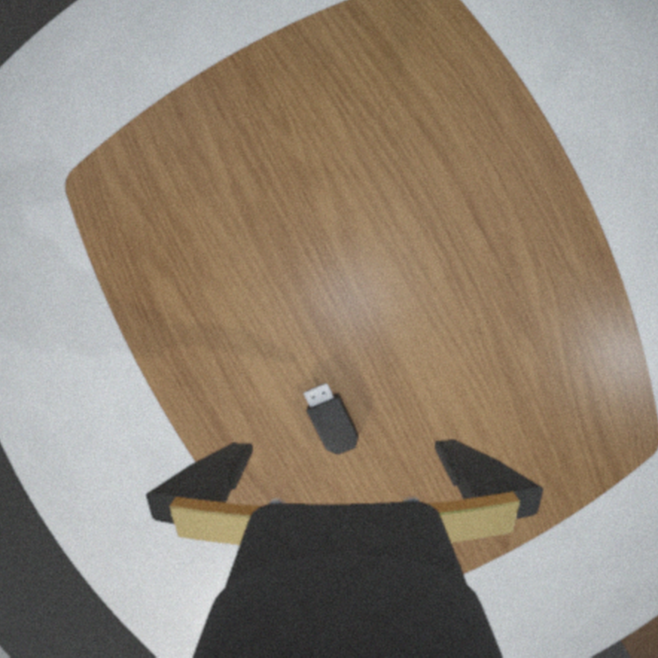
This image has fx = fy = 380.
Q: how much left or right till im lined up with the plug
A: Left by 0.7 cm.
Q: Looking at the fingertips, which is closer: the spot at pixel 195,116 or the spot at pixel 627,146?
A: The spot at pixel 195,116.
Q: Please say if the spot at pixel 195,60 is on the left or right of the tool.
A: Left.
